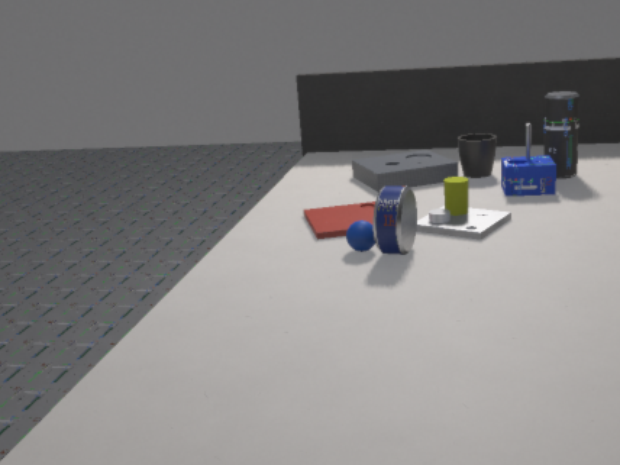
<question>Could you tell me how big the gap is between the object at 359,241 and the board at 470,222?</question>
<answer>80 mm.</answer>
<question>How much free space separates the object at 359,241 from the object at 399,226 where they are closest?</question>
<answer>8 mm.</answer>
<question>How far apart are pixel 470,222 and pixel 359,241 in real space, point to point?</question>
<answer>171 mm.</answer>
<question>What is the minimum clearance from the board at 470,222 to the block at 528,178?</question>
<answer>106 mm.</answer>
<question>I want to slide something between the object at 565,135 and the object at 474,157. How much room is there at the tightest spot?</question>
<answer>76 mm.</answer>
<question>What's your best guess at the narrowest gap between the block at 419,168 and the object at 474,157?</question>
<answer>14 mm.</answer>
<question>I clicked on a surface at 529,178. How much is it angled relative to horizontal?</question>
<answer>90°.</answer>
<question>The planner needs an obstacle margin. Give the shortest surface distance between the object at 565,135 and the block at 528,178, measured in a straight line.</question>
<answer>30 mm.</answer>
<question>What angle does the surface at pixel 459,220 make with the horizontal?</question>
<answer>2°.</answer>
